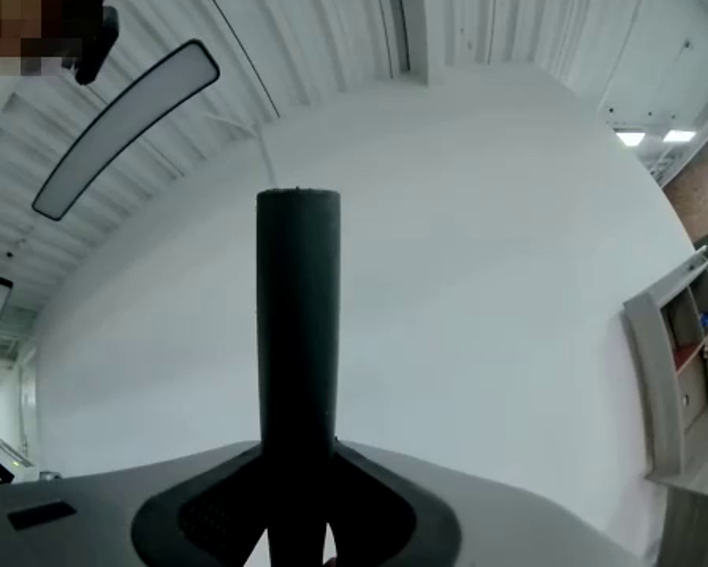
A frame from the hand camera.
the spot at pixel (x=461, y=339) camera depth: 709 mm.
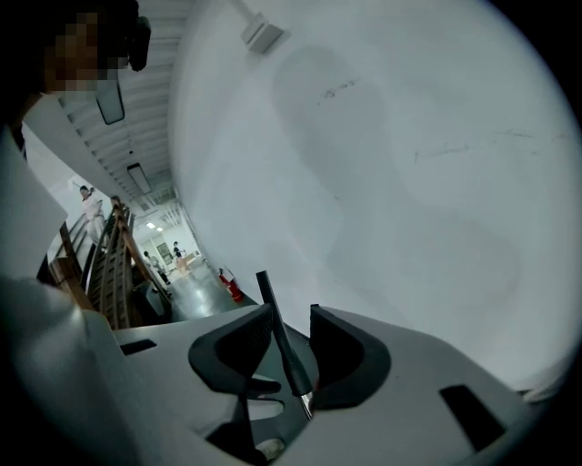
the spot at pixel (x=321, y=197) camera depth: 296 mm.
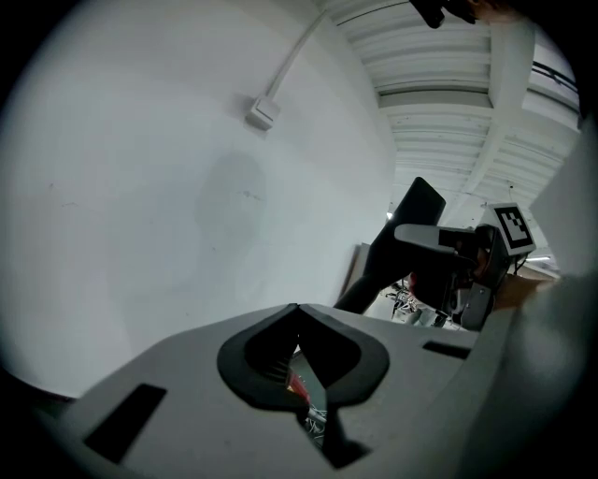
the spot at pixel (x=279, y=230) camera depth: 548 mm.
